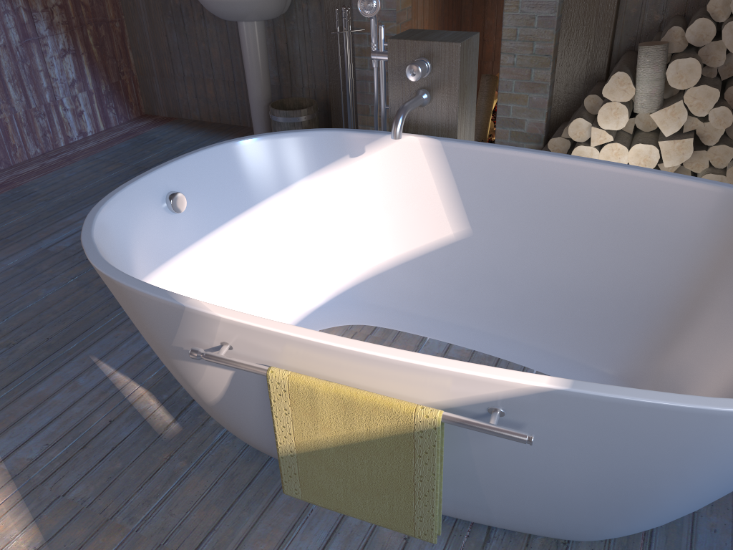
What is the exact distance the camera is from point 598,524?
1362 millimetres

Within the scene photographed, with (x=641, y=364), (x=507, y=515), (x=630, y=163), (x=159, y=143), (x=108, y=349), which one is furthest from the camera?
(x=159, y=143)

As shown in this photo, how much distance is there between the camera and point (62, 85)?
4.22 meters

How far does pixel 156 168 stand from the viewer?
202cm

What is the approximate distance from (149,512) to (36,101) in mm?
3352

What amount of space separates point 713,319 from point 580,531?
762 mm

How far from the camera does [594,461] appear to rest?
1183mm

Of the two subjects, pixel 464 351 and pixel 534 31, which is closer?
pixel 464 351

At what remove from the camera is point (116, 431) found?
1.94m

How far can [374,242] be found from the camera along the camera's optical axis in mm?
2358

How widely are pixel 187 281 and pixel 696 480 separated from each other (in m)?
1.52

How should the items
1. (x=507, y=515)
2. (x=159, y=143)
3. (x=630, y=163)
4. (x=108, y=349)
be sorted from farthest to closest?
(x=159, y=143) > (x=630, y=163) > (x=108, y=349) > (x=507, y=515)

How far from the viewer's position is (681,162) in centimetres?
287

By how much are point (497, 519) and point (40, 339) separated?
1.80 metres

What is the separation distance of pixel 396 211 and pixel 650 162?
4.55 ft

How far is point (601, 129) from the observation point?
116 inches

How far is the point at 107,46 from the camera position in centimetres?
447

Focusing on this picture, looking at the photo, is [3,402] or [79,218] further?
[79,218]

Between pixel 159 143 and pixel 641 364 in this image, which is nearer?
pixel 641 364

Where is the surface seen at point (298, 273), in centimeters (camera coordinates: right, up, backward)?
(-26, 1, -238)

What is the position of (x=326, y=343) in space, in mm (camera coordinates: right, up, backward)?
(-76, -129, -1198)

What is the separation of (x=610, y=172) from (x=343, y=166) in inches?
36.0

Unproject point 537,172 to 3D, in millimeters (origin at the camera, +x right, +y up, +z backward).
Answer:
(545, 326, -2026)
